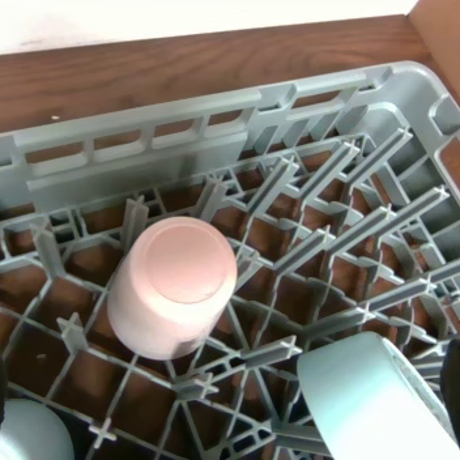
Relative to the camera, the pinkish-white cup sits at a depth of twenty-one centimetres.
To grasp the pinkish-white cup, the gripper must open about six centimetres.
